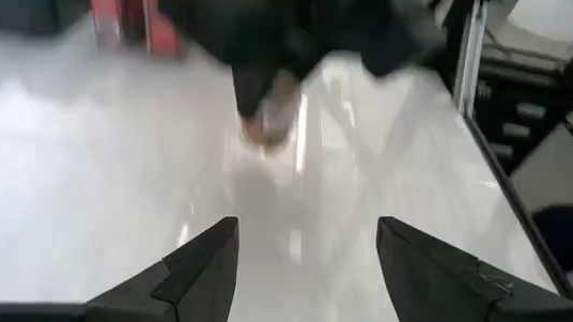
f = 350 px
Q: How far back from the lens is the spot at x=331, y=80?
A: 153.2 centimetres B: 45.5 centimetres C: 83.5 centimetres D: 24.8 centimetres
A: B: 45.5 centimetres
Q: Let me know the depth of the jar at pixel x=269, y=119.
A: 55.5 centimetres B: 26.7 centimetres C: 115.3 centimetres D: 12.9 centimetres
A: B: 26.7 centimetres
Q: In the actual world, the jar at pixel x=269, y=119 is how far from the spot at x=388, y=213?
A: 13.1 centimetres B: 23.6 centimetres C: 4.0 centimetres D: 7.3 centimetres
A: A: 13.1 centimetres
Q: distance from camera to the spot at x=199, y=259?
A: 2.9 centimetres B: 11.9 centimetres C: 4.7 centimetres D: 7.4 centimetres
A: D: 7.4 centimetres
